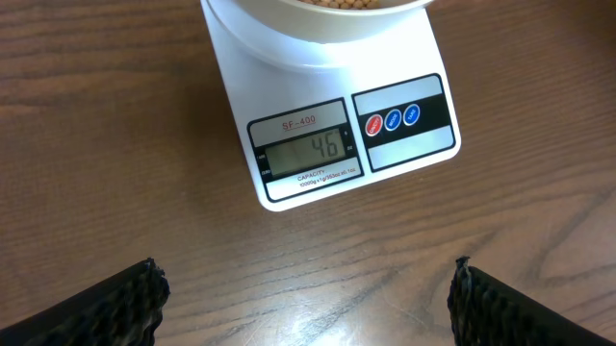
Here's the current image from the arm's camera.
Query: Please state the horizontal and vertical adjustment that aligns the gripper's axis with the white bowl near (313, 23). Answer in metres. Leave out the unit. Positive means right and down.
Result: (0.002, -0.071)
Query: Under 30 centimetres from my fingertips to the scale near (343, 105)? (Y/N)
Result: Y
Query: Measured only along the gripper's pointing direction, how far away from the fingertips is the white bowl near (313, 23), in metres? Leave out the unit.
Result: 0.085
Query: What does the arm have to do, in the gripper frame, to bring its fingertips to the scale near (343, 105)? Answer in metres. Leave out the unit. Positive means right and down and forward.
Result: (0.023, -0.021, 0.138)
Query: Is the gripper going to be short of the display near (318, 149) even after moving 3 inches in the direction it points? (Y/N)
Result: Y
